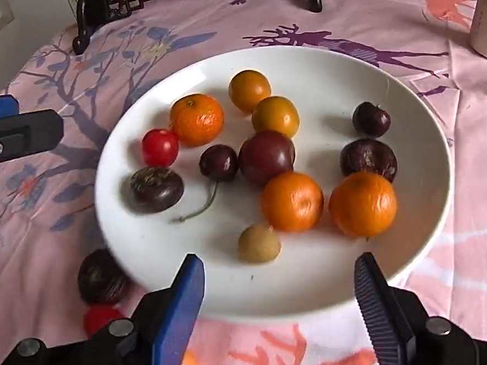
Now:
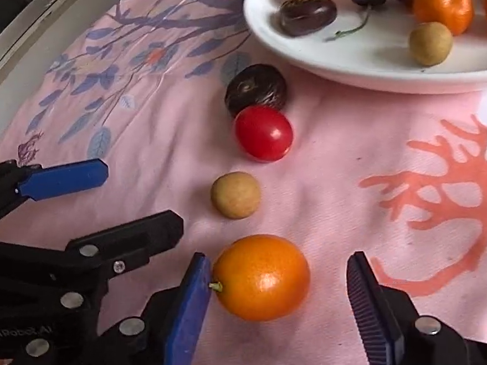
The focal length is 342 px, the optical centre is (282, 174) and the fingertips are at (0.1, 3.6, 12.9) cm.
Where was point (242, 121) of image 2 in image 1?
[87, 321]
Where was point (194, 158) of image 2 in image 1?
[56, 328]
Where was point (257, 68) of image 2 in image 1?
[103, 255]
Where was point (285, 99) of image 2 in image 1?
[127, 290]
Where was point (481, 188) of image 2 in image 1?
out of view
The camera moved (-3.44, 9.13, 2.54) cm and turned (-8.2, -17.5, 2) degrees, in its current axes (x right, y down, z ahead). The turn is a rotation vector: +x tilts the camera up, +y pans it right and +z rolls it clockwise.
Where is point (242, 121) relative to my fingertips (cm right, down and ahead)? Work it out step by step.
Match in image 1: (87, 321)
Lens distortion: too large to triangulate
Depth by eye: about 17.6 cm
Right of the camera = (x - centre x) * depth / focal length = (242 - 282) * 17.6 / 342 = -2.1 cm
Down from the camera = (y - centre y) * depth / focal length = (121 - 174) * 17.6 / 342 = -2.7 cm
Offset = (right, down, depth) - fingertips = (-2.1, -2.7, 17.6) - (0.1, 3.6, 12.9) = (-2.2, -6.3, 4.7) cm
Would closing now pinch that exact spot? no
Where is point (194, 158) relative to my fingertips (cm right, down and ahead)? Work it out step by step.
Match in image 1: (56, 328)
Lens distortion: too large to triangulate
Depth by eye: about 20.7 cm
Right of the camera: about -5.5 cm
Down from the camera: about -1.0 cm
Offset = (right, down, depth) - fingertips = (-5.5, -1.0, 20.7) - (0.1, 3.6, 12.9) = (-5.6, -4.6, 7.8) cm
Would closing now pinch that exact spot? no
